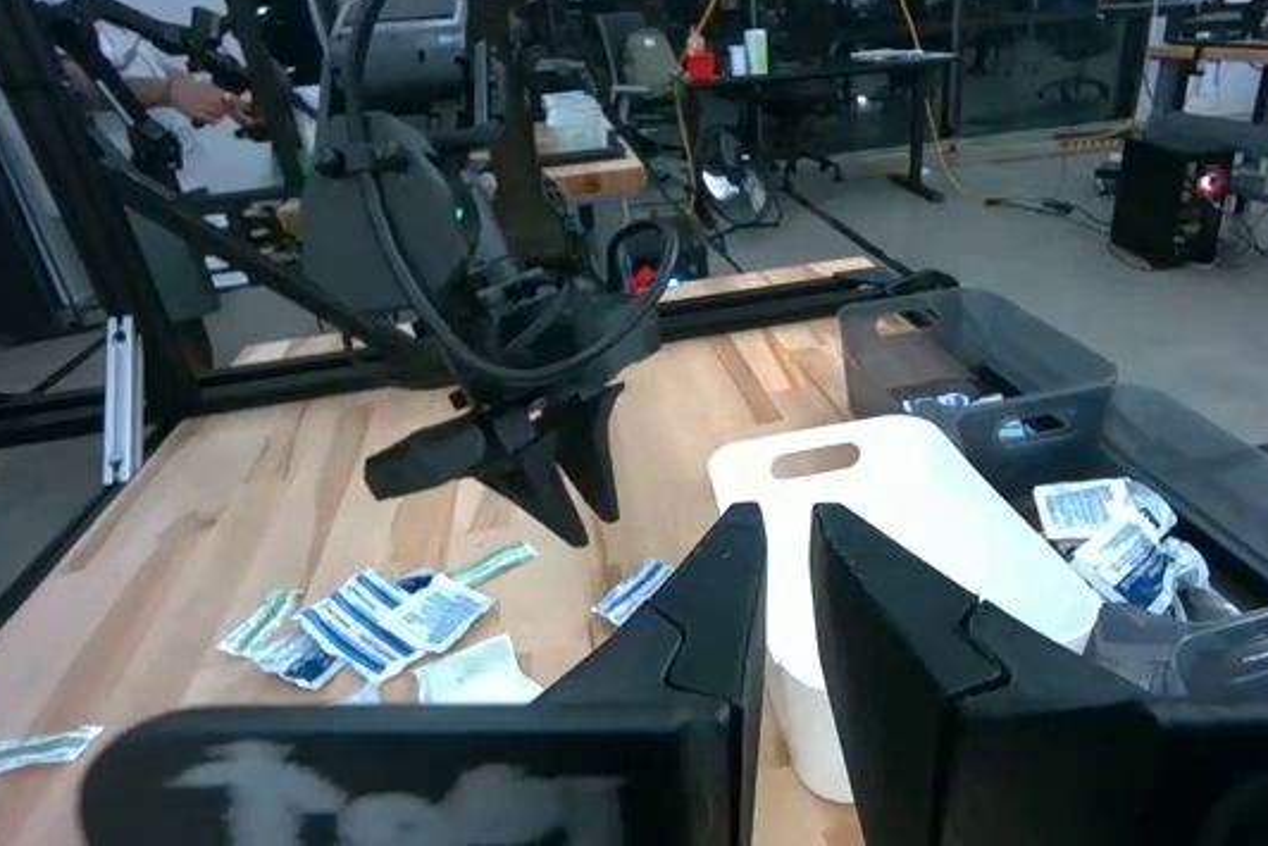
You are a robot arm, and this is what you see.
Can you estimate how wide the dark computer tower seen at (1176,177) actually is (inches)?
16.3
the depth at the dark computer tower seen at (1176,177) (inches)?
115.4
